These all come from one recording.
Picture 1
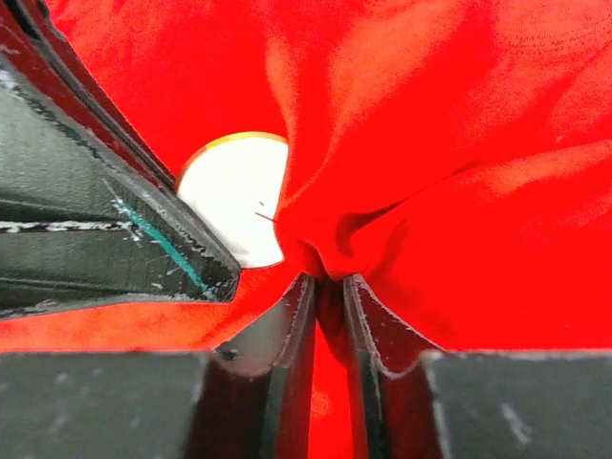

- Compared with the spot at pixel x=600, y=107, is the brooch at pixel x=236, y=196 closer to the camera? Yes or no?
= Yes
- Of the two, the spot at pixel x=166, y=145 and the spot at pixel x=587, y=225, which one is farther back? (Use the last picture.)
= spot at pixel x=166, y=145
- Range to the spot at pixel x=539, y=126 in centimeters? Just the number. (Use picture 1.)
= 14.4
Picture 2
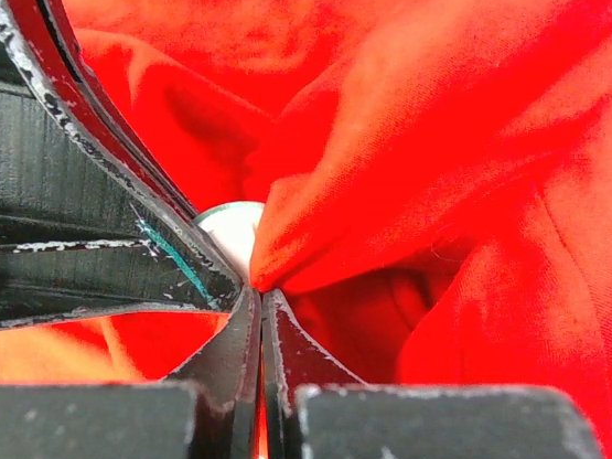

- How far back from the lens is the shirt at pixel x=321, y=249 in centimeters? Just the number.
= 14.4
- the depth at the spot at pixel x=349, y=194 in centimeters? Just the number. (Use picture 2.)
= 13.5
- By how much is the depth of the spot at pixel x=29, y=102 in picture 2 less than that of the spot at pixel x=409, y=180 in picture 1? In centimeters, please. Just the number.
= 4.1
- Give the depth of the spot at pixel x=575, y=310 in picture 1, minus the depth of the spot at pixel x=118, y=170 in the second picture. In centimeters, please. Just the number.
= 2.9
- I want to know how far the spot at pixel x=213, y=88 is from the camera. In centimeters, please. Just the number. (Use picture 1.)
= 19.2
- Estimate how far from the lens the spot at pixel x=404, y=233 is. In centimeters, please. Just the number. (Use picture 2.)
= 15.0
